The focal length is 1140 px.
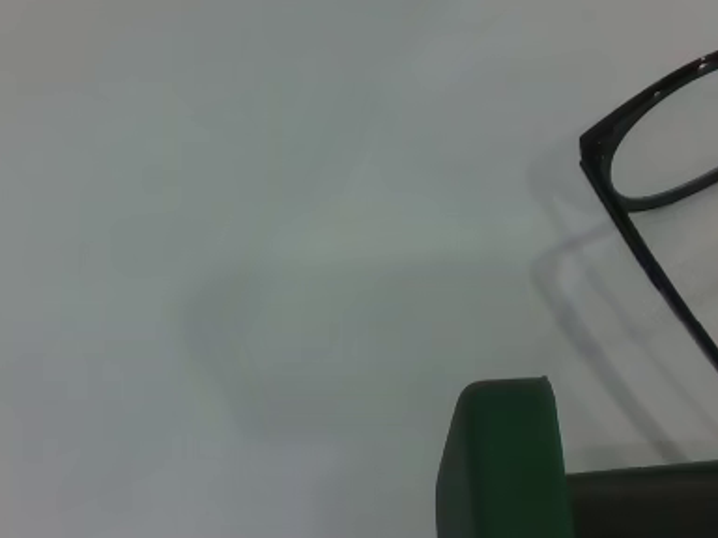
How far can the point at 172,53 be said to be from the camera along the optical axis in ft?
1.353

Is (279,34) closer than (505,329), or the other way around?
(505,329)

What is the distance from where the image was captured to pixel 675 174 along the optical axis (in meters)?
0.341

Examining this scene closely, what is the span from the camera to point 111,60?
41.7cm

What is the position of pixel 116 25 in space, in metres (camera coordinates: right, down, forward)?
(-0.091, -0.092, 0.426)

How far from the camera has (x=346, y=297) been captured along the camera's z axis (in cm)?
34.3

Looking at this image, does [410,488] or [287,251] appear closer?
[410,488]

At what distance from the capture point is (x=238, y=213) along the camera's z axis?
0.368 metres

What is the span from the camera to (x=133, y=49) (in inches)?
16.43

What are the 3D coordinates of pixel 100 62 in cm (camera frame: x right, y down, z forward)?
(-9.6, -7.7, 41.8)

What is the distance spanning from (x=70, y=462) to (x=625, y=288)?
16.8 centimetres

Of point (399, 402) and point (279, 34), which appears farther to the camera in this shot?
point (279, 34)

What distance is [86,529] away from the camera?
1.055 ft

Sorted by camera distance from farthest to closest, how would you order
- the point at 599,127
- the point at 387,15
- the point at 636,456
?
the point at 387,15
the point at 599,127
the point at 636,456

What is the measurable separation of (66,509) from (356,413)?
0.090 m

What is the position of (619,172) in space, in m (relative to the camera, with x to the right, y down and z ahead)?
(0.076, -0.028, 0.345)

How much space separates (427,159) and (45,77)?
154 millimetres

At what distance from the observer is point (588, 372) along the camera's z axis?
31.5cm

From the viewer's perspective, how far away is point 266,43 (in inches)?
15.90

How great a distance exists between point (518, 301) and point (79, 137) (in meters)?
0.171

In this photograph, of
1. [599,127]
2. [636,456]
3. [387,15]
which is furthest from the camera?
[387,15]

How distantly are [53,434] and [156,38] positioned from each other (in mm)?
157

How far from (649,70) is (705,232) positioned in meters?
0.061
